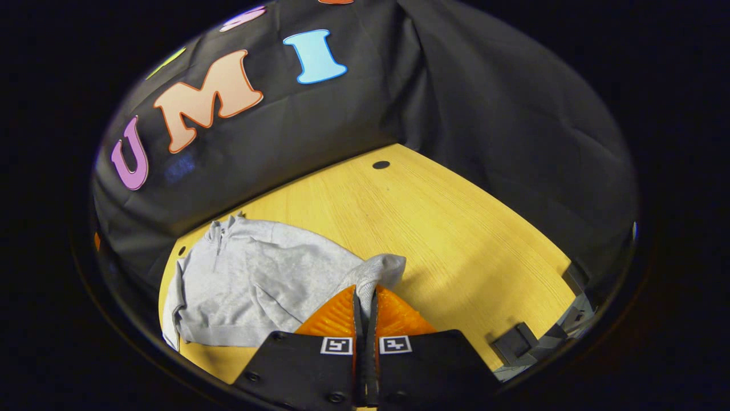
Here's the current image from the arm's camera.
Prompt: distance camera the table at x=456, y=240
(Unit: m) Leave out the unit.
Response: 0.286

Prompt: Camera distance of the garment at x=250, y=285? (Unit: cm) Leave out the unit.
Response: 27.2

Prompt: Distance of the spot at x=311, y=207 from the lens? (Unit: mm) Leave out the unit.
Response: 471

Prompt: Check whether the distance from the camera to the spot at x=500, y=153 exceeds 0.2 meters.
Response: yes

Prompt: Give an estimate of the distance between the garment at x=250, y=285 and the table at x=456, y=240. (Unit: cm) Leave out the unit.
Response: 39.2

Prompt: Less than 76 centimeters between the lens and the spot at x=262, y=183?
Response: yes

